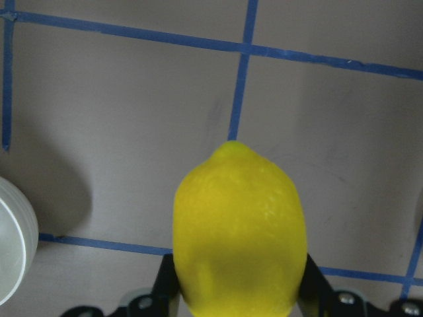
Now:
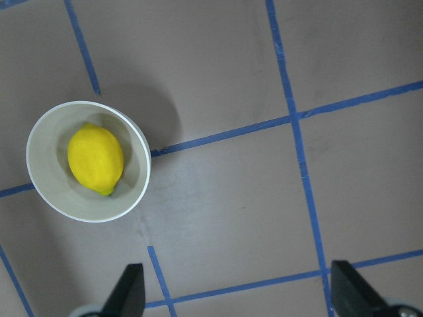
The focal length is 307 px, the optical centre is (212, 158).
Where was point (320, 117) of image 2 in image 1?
hidden
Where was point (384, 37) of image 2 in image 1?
[332, 216]
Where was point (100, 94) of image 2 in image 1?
[7, 152]
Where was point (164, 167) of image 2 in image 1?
[54, 256]
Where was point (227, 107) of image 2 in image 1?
[149, 222]
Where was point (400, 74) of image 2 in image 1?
[334, 256]
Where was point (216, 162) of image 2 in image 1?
[116, 272]
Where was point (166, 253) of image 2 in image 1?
out of view
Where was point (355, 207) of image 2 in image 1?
out of view
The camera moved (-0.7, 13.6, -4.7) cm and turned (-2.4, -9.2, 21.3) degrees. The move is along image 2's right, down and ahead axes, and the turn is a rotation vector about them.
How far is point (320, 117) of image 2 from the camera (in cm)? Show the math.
Match in image 1: hidden, so can't triangulate
Estimated depth ≈ 40.3 cm
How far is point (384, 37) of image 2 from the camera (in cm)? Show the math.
Match in image 1: (332, 216)
Lens distortion: small
Corrected for the turn = (332, 216) rotated by (2.4, 9.2, -21.3) degrees = (404, 147)
Shift in y = 147 - 37 = 110 px
Pixels from centre = 147 - 158 = -11 px
Depth = (focal length · move down - pixels from centre · move ahead) / shift = (307 · 13.6 - (-11) · (-4.7)) / 110 = (4175.2 - 51.7) / 110 = 4123.5 / 110 = 37.5 cm
